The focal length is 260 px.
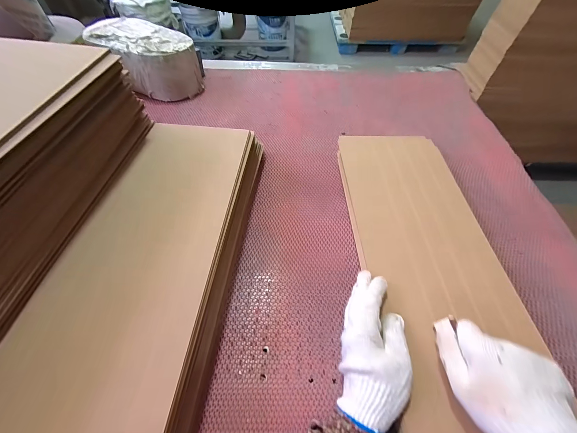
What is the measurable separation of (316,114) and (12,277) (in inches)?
24.63

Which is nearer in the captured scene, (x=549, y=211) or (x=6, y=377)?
(x=6, y=377)

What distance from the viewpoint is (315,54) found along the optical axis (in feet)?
7.26

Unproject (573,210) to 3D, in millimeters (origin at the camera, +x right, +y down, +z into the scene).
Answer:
(1446, -29, 1331)

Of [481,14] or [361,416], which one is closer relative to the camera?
[361,416]

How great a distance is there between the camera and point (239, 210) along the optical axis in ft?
1.45

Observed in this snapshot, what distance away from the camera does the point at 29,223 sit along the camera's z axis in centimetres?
30.8

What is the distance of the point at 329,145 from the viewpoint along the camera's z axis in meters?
0.62

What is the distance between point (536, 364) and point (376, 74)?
73.3 centimetres

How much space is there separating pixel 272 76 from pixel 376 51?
1781 millimetres

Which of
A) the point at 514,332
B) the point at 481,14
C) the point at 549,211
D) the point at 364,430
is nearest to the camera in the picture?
the point at 364,430

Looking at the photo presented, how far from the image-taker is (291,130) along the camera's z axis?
0.63 meters

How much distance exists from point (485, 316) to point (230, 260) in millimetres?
367

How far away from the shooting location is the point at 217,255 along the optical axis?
358 mm

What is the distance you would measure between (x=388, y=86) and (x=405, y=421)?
73.1 centimetres

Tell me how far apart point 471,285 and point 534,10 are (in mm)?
993

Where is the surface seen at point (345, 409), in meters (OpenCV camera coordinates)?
(0.062, 0.211, 0.287)

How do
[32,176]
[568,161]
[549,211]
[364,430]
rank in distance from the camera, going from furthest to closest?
1. [568,161]
2. [549,211]
3. [32,176]
4. [364,430]

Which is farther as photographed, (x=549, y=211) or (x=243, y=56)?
(x=243, y=56)

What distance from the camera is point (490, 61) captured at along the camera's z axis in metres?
0.98

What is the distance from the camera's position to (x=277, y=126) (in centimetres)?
63.6

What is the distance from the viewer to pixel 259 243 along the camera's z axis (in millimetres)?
468

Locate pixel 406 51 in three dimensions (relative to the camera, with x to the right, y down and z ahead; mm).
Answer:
(943, -1314, 2088)
